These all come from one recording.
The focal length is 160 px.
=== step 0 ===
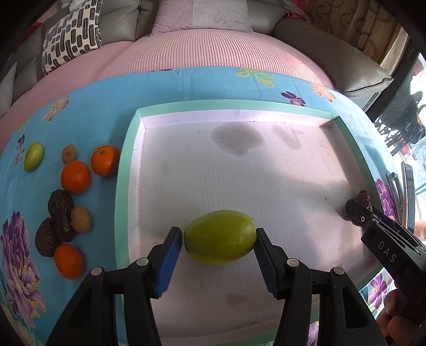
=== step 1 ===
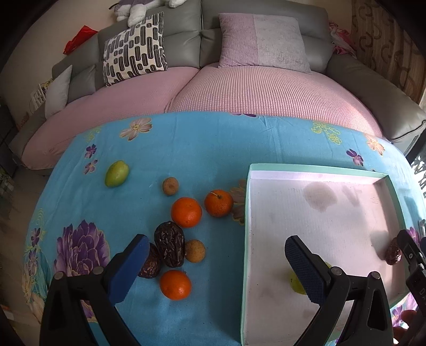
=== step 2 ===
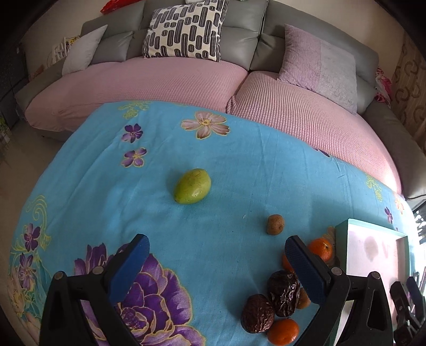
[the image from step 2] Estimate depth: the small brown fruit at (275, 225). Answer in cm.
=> 18.6 cm
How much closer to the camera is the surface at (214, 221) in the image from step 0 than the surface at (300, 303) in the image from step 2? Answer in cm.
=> 2.6 cm
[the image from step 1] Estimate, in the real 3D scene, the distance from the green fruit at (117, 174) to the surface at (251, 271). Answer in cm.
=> 25.3 cm
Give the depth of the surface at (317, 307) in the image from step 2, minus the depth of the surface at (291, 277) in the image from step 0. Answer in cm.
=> 7.5 cm
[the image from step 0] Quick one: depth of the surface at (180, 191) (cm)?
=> 14.9 cm
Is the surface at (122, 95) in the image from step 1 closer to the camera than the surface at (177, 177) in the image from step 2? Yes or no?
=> no
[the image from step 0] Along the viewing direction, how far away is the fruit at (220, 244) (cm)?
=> 10.1 cm
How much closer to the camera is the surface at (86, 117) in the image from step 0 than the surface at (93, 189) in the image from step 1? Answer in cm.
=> 6.8 cm
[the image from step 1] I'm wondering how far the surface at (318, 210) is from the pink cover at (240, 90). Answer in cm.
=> 37.4 cm
